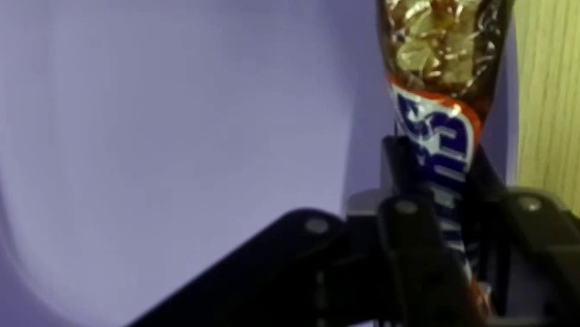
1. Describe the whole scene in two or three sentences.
A black gripper holds a candy-bar-style wrapper, brown with white, blue and red-orange parts, near the right side of the view. Behind it is a smooth lavender surface with rounded edges, like a tray or plate. A strip of light wood-grain surface shows along the right edge.
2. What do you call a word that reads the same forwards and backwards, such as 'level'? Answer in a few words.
A palindrome
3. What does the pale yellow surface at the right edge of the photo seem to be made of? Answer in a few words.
Light wood, or a wood-grain material
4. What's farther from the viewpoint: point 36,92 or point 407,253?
In terms of distance to the camera, between point 36,92 and point 407,253 the larger belongs to point 36,92.
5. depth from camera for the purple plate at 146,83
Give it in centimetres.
The camera sees the purple plate at 146,83 at a depth of 20.9 centimeters.
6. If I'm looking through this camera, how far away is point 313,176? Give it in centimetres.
The camera is separated from point 313,176 by 22.0 centimeters.
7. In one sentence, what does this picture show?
It shows a black gripper holding a shiny brown, white and blue snack wrapper over a lavender tray-like surface on light wood grain.
